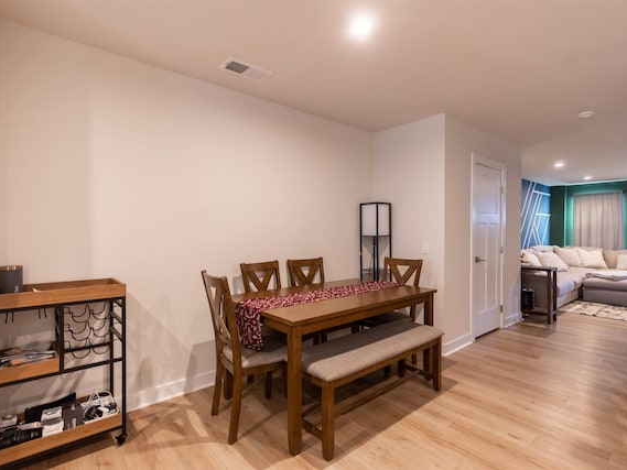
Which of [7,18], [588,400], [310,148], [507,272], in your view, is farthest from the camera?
[507,272]

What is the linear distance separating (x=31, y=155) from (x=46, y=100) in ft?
1.17

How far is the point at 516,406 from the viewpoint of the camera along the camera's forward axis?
247cm

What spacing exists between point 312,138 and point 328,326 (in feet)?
6.73

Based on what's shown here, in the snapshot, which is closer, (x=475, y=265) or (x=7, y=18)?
(x=7, y=18)

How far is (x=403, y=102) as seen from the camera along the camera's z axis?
3175 mm

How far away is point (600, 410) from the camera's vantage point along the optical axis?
2.43 m

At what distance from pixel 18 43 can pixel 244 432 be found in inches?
107

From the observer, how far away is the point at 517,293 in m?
4.83

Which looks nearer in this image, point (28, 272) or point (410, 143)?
point (28, 272)

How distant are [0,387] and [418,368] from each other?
294 centimetres

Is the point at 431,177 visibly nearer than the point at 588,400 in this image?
No

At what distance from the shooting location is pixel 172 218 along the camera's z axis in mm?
2586

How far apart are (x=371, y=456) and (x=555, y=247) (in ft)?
25.5

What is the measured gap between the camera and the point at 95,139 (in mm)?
2270

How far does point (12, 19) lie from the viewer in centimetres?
197

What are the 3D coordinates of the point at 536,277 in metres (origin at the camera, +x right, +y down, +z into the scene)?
(3.27, 0.63, 5.04)

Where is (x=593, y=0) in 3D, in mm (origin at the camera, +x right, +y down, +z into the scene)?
(1443, -1210, 1770)

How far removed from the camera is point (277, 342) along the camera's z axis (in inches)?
95.6

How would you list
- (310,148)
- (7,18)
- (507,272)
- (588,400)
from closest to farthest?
(7,18)
(588,400)
(310,148)
(507,272)

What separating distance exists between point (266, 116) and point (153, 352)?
216cm

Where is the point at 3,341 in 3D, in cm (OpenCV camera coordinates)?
(-179, 62, 199)

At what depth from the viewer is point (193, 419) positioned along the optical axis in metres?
2.32
